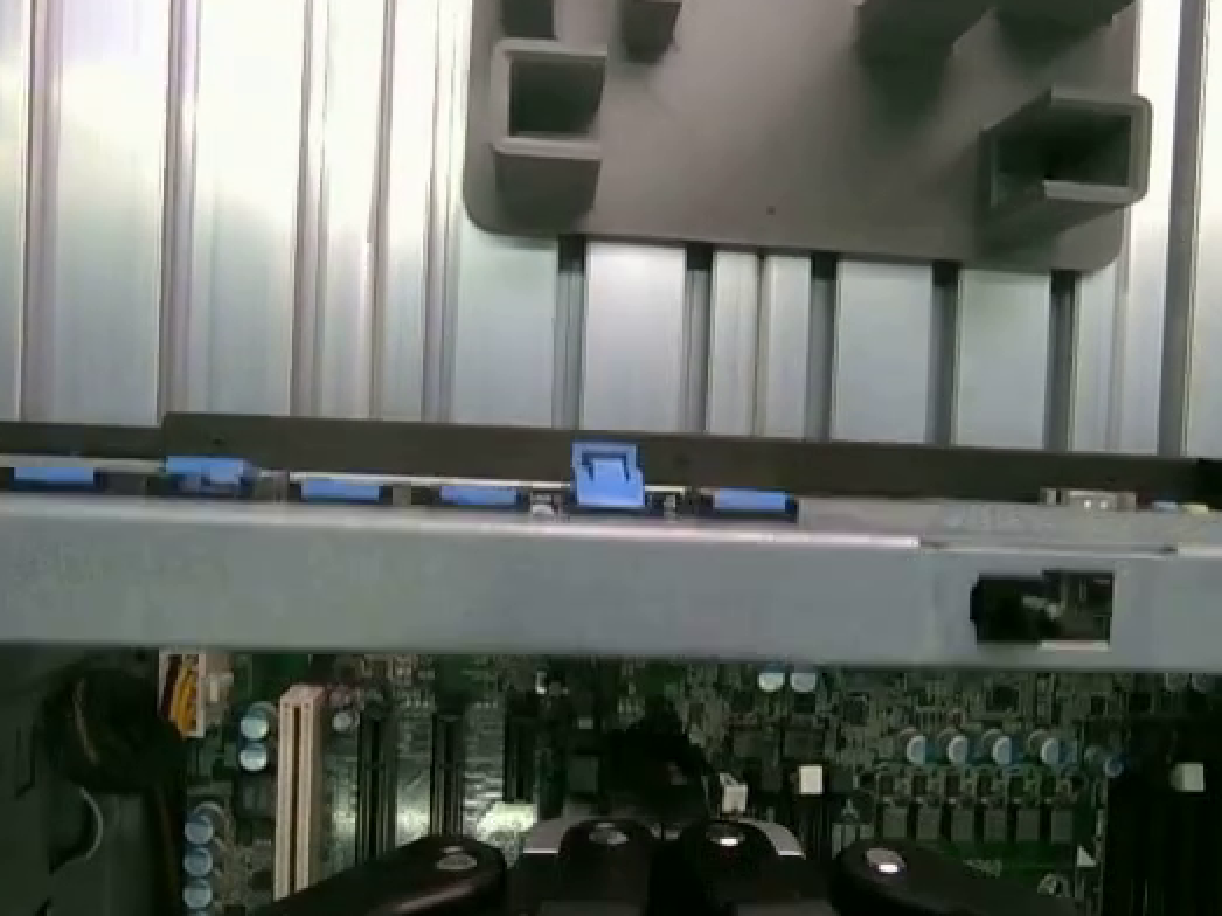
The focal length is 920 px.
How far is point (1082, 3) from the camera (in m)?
0.275
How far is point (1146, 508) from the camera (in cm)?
26.7
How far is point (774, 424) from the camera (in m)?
0.290
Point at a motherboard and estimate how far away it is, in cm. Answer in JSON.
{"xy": [330, 760], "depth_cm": 26.1}
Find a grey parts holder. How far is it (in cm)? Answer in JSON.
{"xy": [811, 80], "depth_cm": 28.2}
